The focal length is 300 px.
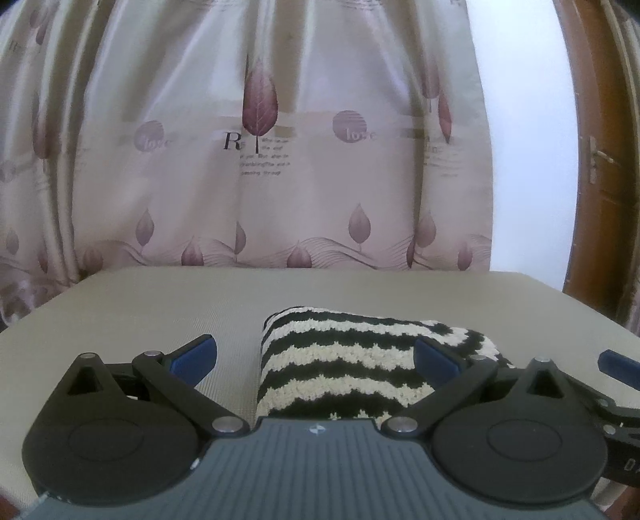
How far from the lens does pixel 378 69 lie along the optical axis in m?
0.574

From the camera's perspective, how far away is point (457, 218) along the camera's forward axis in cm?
68.9

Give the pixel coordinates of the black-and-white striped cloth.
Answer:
(344,368)

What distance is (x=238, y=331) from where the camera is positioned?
41.2cm

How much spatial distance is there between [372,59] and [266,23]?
25.4cm

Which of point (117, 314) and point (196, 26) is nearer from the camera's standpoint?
point (117, 314)

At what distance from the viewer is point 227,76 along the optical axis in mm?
550

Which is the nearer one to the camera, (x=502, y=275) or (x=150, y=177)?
(x=150, y=177)

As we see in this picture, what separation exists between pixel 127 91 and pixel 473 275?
985 mm

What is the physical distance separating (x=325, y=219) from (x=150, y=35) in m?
0.650

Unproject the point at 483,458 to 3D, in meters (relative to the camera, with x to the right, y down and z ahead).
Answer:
(0.035, 0.040, 0.044)

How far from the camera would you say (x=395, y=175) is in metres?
0.667

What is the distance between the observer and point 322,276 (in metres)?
0.657

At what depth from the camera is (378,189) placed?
0.677 metres

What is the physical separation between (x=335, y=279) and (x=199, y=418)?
590mm

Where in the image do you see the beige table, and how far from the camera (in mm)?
[160, 304], 477 mm

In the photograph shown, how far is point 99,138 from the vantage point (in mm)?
521

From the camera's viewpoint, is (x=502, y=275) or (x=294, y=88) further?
(x=502, y=275)

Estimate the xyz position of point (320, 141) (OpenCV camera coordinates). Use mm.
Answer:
(13, -271, 625)

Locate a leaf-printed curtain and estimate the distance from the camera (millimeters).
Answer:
[260,160], 586 millimeters
